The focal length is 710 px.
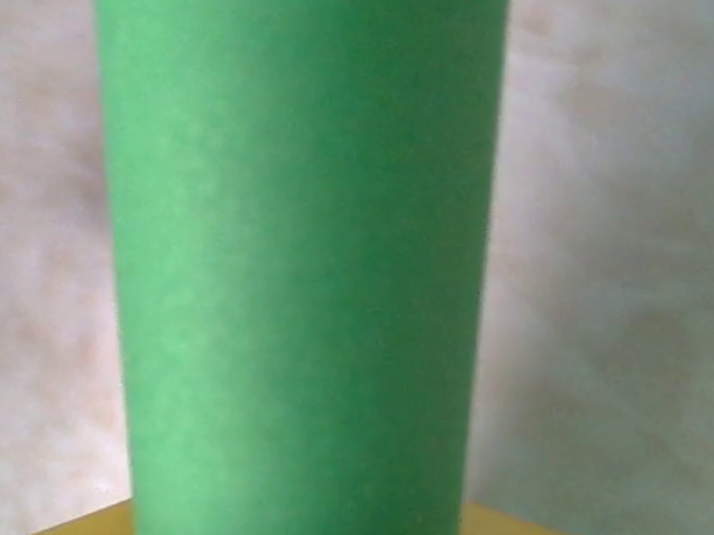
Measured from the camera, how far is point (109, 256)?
1.168ft

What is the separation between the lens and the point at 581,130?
0.189 meters

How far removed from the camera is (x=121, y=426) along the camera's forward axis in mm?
326

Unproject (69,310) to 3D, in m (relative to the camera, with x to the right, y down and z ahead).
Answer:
(-0.159, 0.024, 0.380)

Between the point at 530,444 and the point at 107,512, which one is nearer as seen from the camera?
the point at 107,512

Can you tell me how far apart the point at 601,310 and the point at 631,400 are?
22 mm

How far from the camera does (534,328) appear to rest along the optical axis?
0.191 meters

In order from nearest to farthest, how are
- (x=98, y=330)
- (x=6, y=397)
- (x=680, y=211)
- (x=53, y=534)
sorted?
(x=53, y=534) → (x=680, y=211) → (x=98, y=330) → (x=6, y=397)

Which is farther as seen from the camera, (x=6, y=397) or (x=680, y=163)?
(x=6, y=397)

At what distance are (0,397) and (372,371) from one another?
0.448m

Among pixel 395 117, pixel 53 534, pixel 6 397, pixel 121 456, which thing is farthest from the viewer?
pixel 6 397

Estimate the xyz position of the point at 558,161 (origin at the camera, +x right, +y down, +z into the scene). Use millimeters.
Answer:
(53, -28, 193)

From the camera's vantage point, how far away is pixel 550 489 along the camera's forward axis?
183 millimetres

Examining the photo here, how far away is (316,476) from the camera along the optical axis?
0.164ft

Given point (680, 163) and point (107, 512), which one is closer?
point (107, 512)

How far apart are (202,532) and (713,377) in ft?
0.464

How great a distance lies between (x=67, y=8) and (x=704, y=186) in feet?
1.364

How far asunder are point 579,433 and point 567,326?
0.026 m

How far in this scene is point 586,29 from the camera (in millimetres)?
192

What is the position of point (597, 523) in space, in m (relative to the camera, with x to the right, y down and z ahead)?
(0.056, 0.060, 0.174)

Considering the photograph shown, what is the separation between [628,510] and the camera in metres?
0.170

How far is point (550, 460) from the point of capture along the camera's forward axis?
0.184 metres
